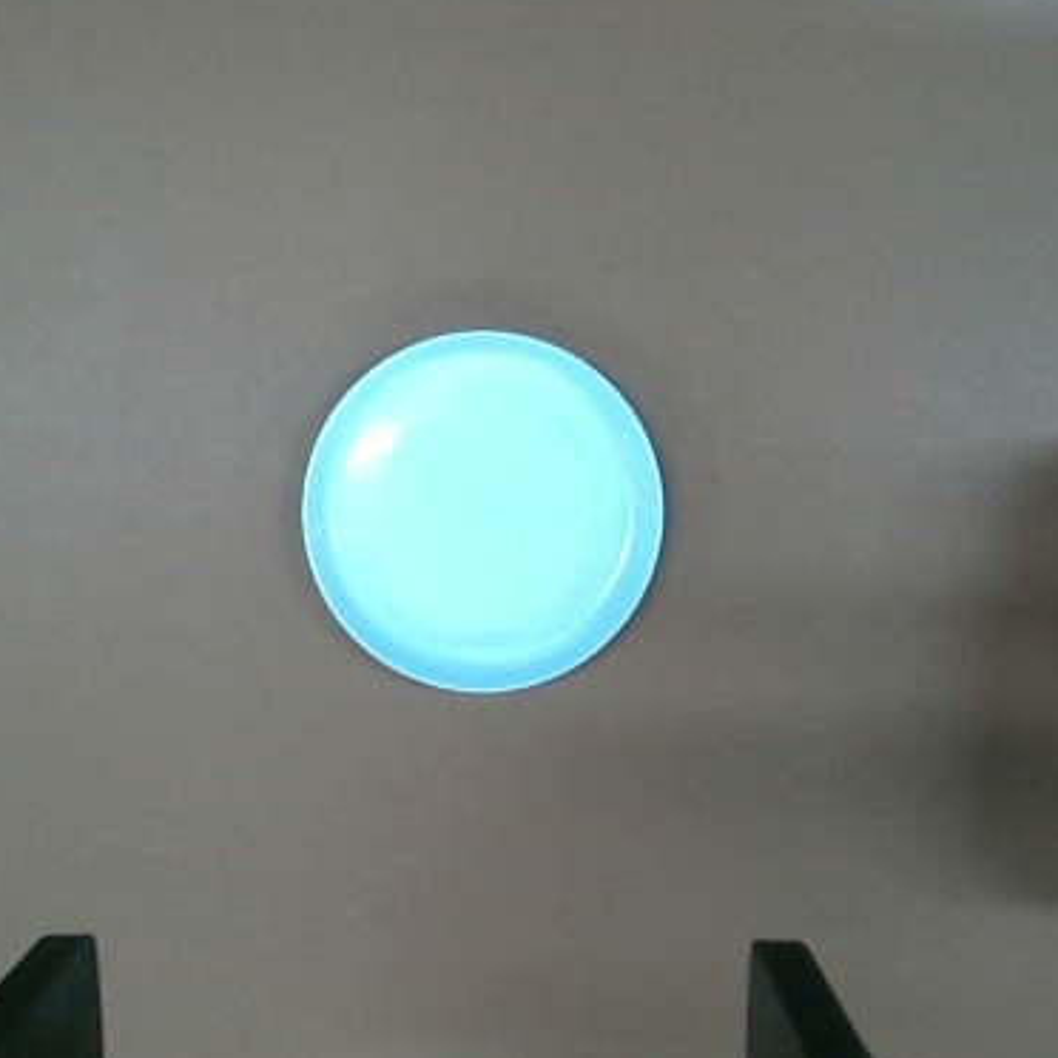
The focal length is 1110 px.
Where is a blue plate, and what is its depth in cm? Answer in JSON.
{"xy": [479, 510], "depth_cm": 58.2}
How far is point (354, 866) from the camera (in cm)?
60.3
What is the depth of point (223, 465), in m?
0.58
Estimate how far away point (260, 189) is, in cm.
57.2
